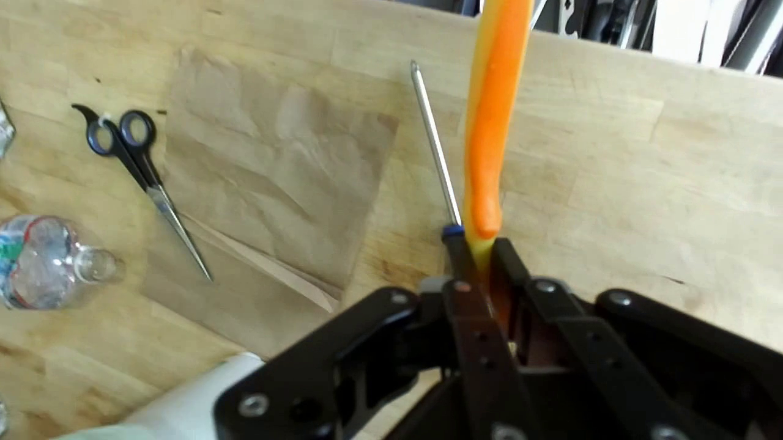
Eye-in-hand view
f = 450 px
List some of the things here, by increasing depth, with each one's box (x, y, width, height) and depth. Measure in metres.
- screwdriver: [410, 60, 52, 175]; 0.278 m
- brown paper bag: [144, 49, 254, 307]; 0.318 m
- black-handled scissors: [72, 104, 140, 176]; 0.342 m
- clear plastic bottle: [0, 215, 122, 95]; 0.347 m

